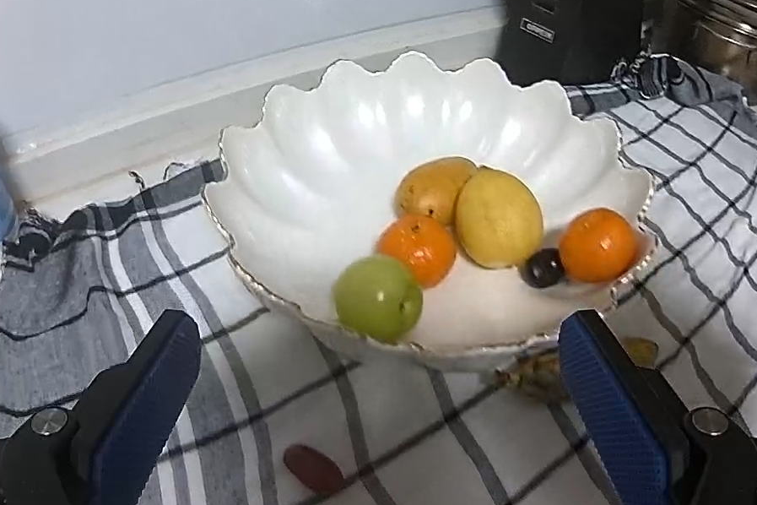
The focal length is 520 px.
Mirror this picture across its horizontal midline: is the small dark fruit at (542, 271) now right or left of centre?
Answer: Right
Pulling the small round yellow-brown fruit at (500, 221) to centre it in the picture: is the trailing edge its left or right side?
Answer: Right
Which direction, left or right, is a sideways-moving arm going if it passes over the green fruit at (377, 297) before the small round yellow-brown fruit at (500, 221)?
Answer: Right
